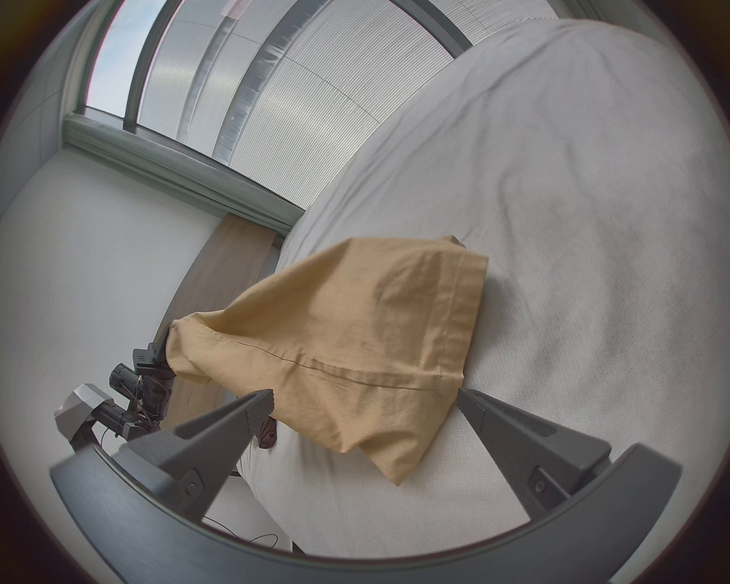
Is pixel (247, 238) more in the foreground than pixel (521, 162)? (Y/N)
N

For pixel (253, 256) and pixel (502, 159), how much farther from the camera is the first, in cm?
97.6

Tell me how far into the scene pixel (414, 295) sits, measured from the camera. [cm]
16.0

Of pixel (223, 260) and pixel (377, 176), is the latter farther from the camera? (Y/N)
N

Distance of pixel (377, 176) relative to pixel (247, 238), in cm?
109.2

